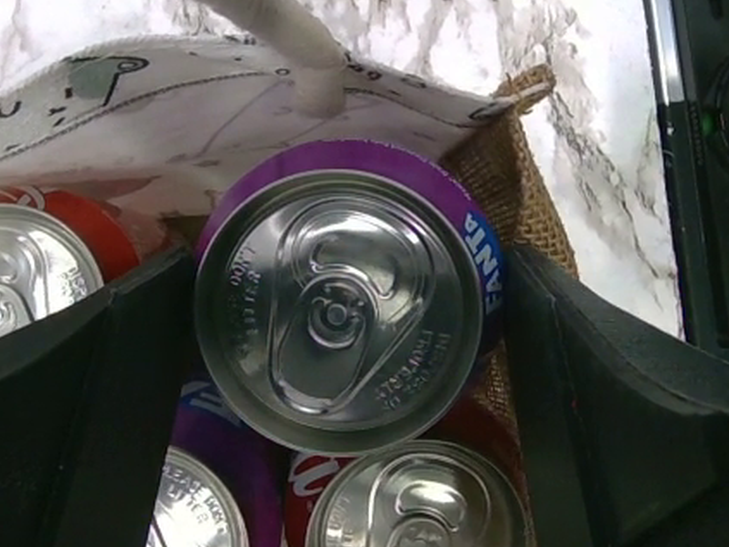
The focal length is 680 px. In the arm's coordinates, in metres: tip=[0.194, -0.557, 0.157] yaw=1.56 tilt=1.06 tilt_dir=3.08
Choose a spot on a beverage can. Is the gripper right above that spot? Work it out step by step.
Beverage can: at (350, 282)
Where the gripper would land: (349, 262)
Error right in the picture ≈ 0.000 m
Error up in the picture ≈ -0.005 m
Picture right, in the arm's axes = (cos(yaw), sin(yaw)) = (cos(1.56), sin(1.56)) = (0.011, 1.000)
Picture up, in the arm's axes = (-sin(yaw), cos(yaw)) = (-1.000, 0.011)
Move = error right × picture right + error up × picture up = 0.000 × (0.011, 1.000) + (-0.005) × (-1.000, 0.011) = (0.005, 0.000) m
Goal = tip + move = (0.194, -0.557) + (0.005, 0.000) = (0.199, -0.557) m
Distance to move = √(0.005² + 0.000²) = 0.005 m
Lined up (within 0.02 m)? 0.005 < 0.02, so yes
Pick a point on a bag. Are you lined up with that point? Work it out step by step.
Bag: at (140, 125)
Where the gripper would land: (349, 262)
Error right in the picture ≈ -0.050 m
Error up in the picture ≈ 0.033 m
Picture right, in the arm's axes = (cos(yaw), sin(yaw)) = (cos(1.56), sin(1.56)) = (0.011, 1.000)
Picture up, in the arm's axes = (-sin(yaw), cos(yaw)) = (-1.000, 0.011)
Move = error right × picture right + error up × picture up = -0.050 × (0.011, 1.000) + 0.033 × (-1.000, 0.011) = (-0.034, -0.050) m
Goal = tip + move = (0.194, -0.557) + (-0.034, -0.050) = (0.160, -0.607) m
Distance to move = √((-0.034)² + (-0.050)²) = 0.060 m
Lined up (within 0.02 m)? 0.060 ≥ 0.02, so no
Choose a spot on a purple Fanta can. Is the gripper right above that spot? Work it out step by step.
Purple Fanta can: at (209, 432)
Where the gripper would land: (349, 262)
Error right in the picture ≈ -0.034 m
Error up in the picture ≈ -0.040 m
Picture right, in the arm's axes = (cos(yaw), sin(yaw)) = (cos(1.56), sin(1.56)) = (0.011, 1.000)
Picture up, in the arm's axes = (-sin(yaw), cos(yaw)) = (-1.000, 0.011)
Move = error right × picture right + error up × picture up = -0.034 × (0.011, 1.000) + (-0.040) × (-1.000, 0.011) = (0.040, -0.034) m
Goal = tip + move = (0.194, -0.557) + (0.040, -0.034) = (0.234, -0.591) m
Distance to move = √(0.040² + (-0.034)²) = 0.052 m
Lined up (within 0.02 m)? 0.052 ≥ 0.02, so no
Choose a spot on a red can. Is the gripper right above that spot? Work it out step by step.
Red can: at (121, 237)
Where the gripper would land: (349, 262)
Error right in the picture ≈ -0.059 m
Error up in the picture ≈ 0.009 m
Picture right, in the arm's axes = (cos(yaw), sin(yaw)) = (cos(1.56), sin(1.56)) = (0.011, 1.000)
Picture up, in the arm's axes = (-sin(yaw), cos(yaw)) = (-1.000, 0.011)
Move = error right × picture right + error up × picture up = -0.059 × (0.011, 1.000) + 0.009 × (-1.000, 0.011) = (-0.010, -0.059) m
Goal = tip + move = (0.194, -0.557) + (-0.010, -0.059) = (0.184, -0.616) m
Distance to move = √((-0.010)² + (-0.059)²) = 0.060 m
Lined up (within 0.02 m)? 0.060 ≥ 0.02, so no
